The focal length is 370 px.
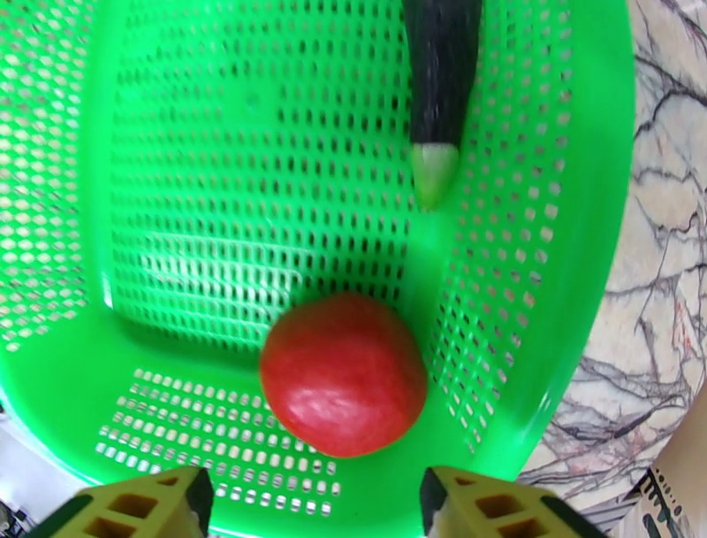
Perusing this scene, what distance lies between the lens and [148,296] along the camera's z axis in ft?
0.73

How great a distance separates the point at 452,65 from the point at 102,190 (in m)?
0.21

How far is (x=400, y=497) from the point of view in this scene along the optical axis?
0.16 m

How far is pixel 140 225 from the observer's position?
20.2 cm

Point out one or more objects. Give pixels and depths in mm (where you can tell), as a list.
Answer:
- tomato (342,388): 158 mm
- basket (548,222)

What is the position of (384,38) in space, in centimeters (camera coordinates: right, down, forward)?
(2.6, -11.2, 14.9)

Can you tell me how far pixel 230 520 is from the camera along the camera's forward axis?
0.15 meters

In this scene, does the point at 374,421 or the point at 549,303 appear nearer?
the point at 549,303

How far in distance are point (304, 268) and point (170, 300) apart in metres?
0.09

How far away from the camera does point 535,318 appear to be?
0.11 metres

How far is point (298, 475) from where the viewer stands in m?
0.18

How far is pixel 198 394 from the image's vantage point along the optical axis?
8.16 inches

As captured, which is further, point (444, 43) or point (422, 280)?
point (422, 280)

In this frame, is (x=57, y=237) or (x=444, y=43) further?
(x=57, y=237)

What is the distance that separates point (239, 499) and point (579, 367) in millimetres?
236

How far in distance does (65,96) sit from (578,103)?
0.25 metres

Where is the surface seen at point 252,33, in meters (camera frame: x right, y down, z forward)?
(-0.039, -0.120, 0.153)

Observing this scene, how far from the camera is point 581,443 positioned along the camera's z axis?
24.7 centimetres
